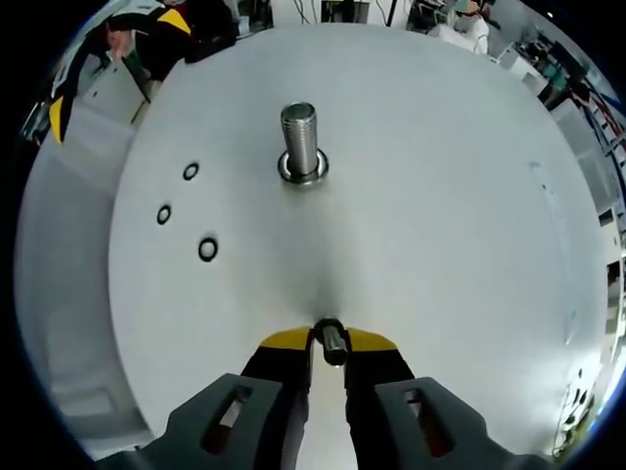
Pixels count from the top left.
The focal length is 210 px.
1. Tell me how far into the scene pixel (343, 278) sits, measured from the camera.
Seen from the camera, pixel (343, 278) lies at a depth of 5.3 in.
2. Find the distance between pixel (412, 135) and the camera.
Along the camera's viewing axis, pixel (412, 135) is 6.6 in out.
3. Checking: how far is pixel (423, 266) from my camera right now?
Relative to the camera, pixel (423, 266) sits at a depth of 5.4 in.
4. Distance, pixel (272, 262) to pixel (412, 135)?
The direct distance between pixel (272, 262) and pixel (412, 135) works out to 6.7 in.
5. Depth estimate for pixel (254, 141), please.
Along the camera's viewing axis, pixel (254, 141) is 6.5 in out.
